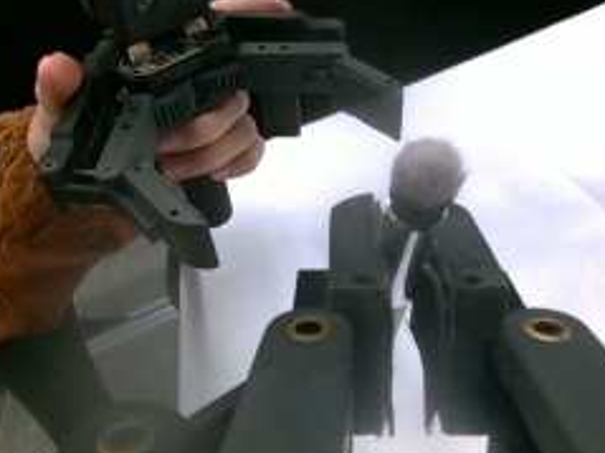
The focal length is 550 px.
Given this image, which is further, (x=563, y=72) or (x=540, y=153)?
(x=563, y=72)

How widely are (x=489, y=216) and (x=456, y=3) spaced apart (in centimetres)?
66.6

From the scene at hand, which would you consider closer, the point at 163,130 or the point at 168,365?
the point at 163,130

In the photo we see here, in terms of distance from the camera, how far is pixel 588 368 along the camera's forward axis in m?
0.06

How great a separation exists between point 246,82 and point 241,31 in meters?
0.03

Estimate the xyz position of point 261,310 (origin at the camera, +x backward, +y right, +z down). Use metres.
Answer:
(-0.363, -0.025, 0.054)

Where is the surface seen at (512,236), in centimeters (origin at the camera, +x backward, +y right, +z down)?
(-33.0, 13.0, 0.6)

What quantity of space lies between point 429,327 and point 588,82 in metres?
0.42

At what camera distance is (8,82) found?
1.07 metres

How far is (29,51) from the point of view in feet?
3.42

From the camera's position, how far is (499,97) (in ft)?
1.47

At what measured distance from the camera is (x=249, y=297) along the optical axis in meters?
0.38

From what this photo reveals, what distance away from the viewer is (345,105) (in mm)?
240

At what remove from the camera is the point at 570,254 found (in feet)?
0.99

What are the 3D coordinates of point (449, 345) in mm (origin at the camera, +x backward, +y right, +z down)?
(-79, 21, 17)

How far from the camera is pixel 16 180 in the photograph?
30.9cm

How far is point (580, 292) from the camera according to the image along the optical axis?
28.2 cm

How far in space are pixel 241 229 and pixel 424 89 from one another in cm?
21.8

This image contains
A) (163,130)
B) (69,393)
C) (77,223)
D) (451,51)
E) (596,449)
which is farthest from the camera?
(451,51)

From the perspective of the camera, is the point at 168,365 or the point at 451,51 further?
the point at 168,365

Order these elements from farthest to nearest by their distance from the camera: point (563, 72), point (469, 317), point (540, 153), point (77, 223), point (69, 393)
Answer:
1. point (69, 393)
2. point (563, 72)
3. point (540, 153)
4. point (77, 223)
5. point (469, 317)

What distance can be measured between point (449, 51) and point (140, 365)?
102.0 cm

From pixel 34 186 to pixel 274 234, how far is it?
171mm
